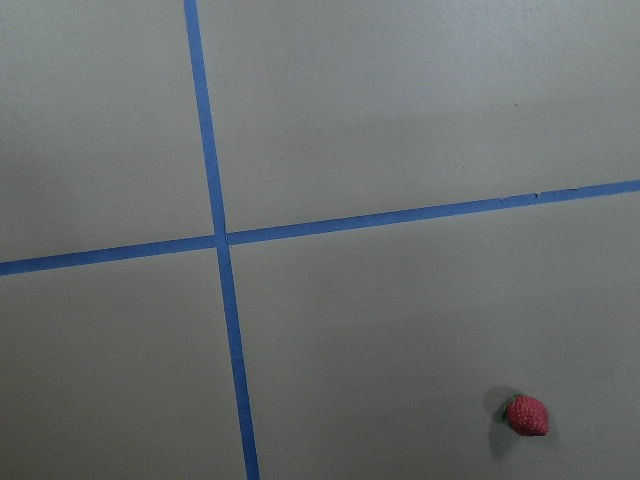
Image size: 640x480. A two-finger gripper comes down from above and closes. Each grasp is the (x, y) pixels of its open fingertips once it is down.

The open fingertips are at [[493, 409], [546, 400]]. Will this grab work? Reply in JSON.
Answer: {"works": true}

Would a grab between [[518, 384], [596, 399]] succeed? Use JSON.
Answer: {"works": false, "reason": "slips"}

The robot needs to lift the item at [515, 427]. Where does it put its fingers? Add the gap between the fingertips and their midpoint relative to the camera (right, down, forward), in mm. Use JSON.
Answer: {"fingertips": [[498, 452], [537, 369]], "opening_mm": 75, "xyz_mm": [162, 138, 381]}

